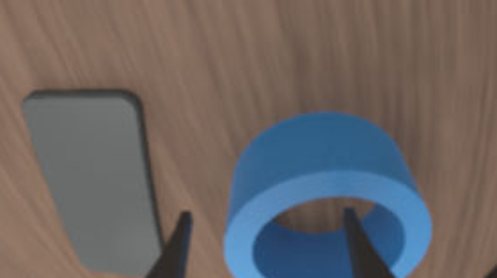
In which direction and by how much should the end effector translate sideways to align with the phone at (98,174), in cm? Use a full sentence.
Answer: The left/right gap between the gripper fingers and the phone at (98,174) measures 9.6 cm to the left.
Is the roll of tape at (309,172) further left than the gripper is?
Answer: no
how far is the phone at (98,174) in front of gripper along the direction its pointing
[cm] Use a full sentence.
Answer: Only counting the approach direction, the phone at (98,174) is forward of the fingertip plane by 4.9 cm.
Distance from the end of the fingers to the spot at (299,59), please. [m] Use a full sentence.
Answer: The distance separating the spot at (299,59) from the fingertips is 0.072 m.
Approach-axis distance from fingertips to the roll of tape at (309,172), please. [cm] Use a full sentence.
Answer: To be level with the roll of tape at (309,172), the gripper must still advance 0.8 cm.
